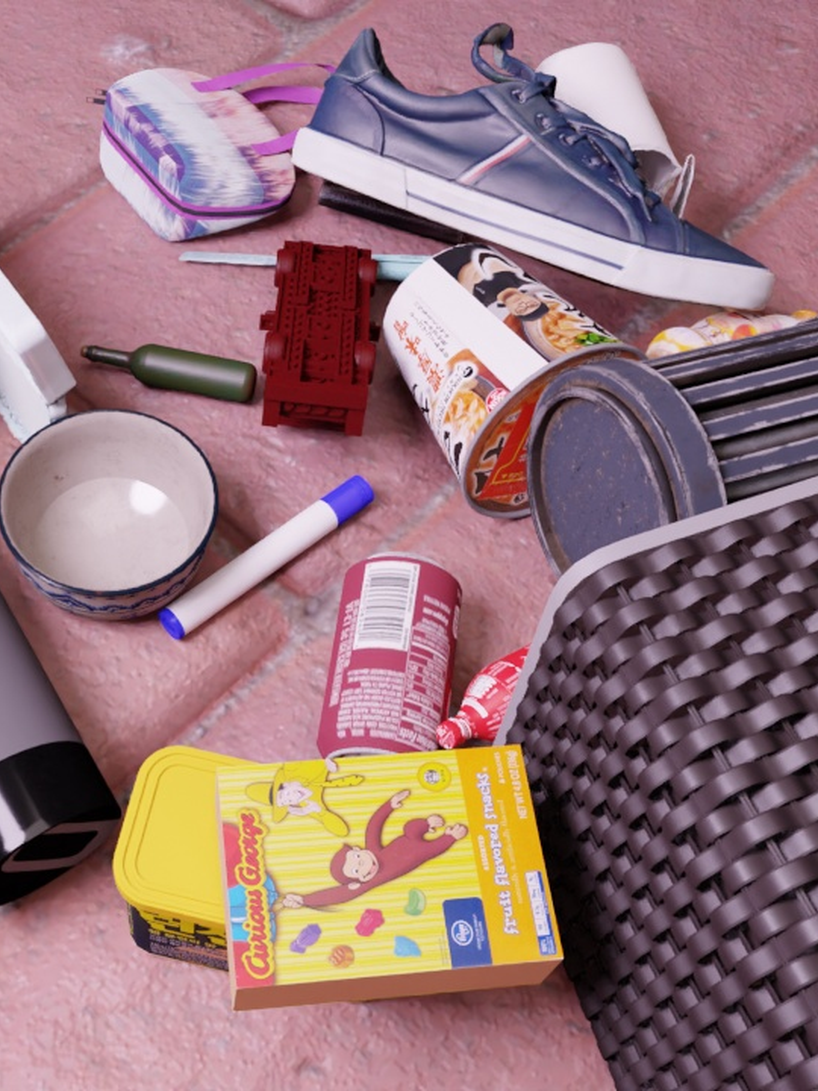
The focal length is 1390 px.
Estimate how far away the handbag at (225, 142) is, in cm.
91.4
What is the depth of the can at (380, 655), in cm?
71.3
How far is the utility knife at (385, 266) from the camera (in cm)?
88.3
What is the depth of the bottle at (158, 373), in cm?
82.7
